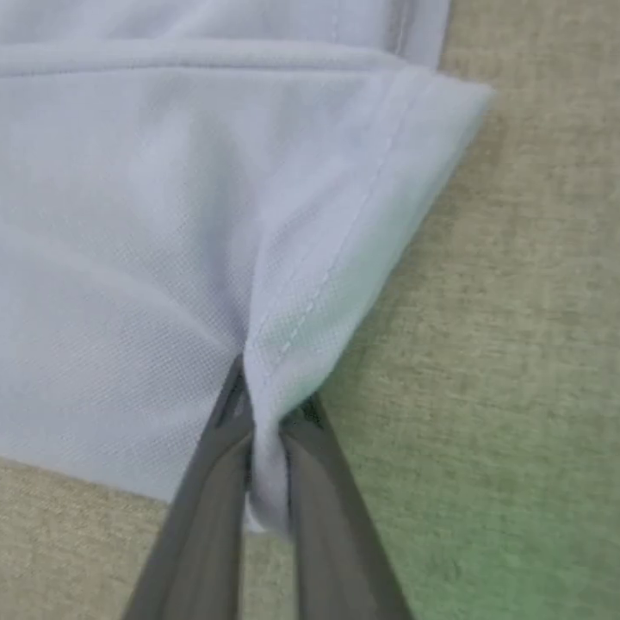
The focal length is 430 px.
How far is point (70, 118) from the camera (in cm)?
10.7
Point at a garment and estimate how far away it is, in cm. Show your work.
Position in the image: (43, 220)
Edges: (7, 457), (114, 40)
Apparent size = sqrt((114 - 7)^2 + (457 - 40)^2) = 431 px
Real size ≈ 11.0 cm
Depth = focal length * real size / apparent size = 430 * 11.0 / 431 = 11.0 cm
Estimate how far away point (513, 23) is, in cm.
9.1
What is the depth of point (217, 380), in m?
0.096
